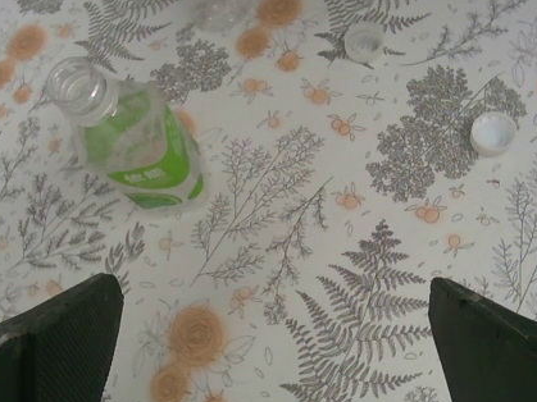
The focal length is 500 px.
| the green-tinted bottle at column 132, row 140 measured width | 7cm |
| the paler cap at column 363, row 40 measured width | 3cm |
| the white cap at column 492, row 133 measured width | 3cm |
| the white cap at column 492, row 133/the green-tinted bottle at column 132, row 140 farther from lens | the white cap |
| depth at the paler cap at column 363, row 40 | 42cm |
